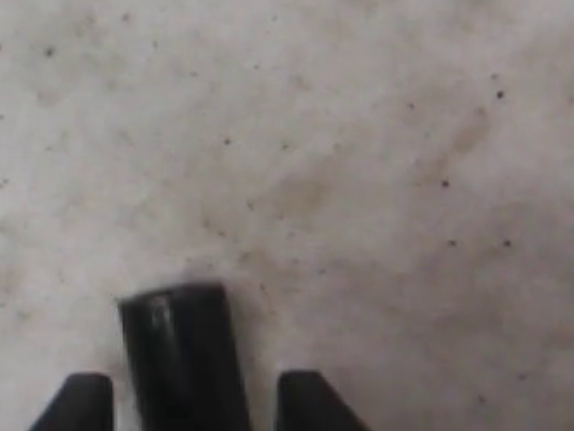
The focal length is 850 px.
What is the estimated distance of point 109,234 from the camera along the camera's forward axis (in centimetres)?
14.4

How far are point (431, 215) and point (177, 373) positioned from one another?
0.050m

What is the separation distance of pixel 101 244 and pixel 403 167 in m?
0.053

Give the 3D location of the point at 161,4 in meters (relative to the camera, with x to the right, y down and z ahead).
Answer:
(-0.021, -0.036, 0.141)

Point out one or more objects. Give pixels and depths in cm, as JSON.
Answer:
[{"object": "white cloth", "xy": [161, 30], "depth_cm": 14.2}, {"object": "short black sleeve", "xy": [189, 397], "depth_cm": 13.3}]

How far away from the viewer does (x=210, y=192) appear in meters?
0.144

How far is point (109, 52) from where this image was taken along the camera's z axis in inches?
5.58

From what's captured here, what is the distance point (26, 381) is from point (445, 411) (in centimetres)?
7.2

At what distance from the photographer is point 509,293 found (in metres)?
0.147

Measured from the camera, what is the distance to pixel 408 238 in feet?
0.478

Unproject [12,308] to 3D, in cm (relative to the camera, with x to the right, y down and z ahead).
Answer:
(-4.8, 1.6, 14.4)

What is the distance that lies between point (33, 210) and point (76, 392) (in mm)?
47

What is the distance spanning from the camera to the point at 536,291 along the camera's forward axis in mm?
147

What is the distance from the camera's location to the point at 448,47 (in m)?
0.144

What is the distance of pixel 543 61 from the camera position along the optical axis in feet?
0.474
